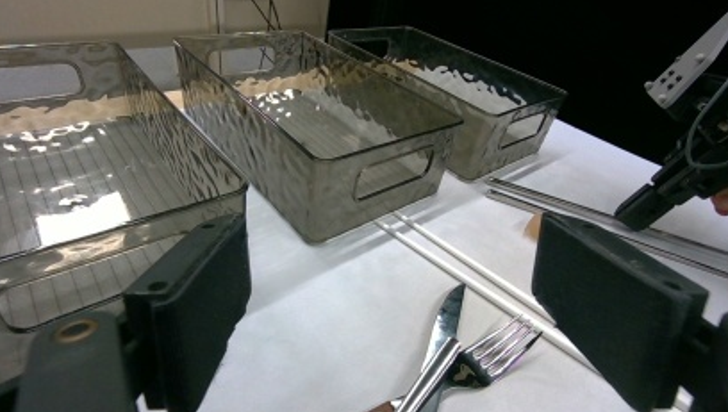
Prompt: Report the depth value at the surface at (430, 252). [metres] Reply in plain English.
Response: I'd estimate 0.308 m.

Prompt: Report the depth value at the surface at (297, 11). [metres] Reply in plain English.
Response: I'd estimate 1.204 m.

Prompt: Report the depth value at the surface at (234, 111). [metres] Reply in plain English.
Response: I'd estimate 0.319 m.

